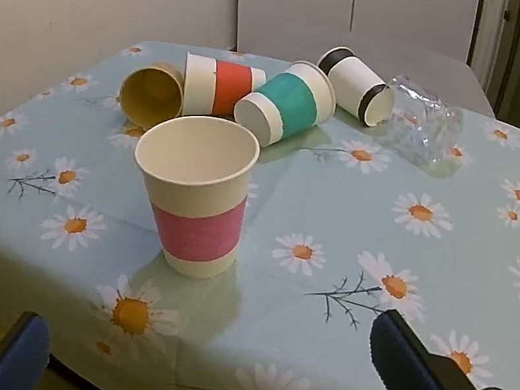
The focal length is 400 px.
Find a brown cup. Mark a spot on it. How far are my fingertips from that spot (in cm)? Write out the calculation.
Where the fingertips would meet: at (210, 316), depth ≈ 12.9 cm
Brown cup: at (151, 94), depth ≈ 44.6 cm
Ahead = object depth - fingertip depth = 44.6 - 12.9 = 31.7 cm
Right of the fingertips ≈ -6.4 cm
Down from the fingertips ≈ -16.3 cm
Straight-line distance = √(ahead² + right² + down²) = √(31.7² + (-6.4)² + (-16.3)²) = 36.2 cm
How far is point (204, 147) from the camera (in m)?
0.266
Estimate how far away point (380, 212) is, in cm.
33.0
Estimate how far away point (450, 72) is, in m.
0.760
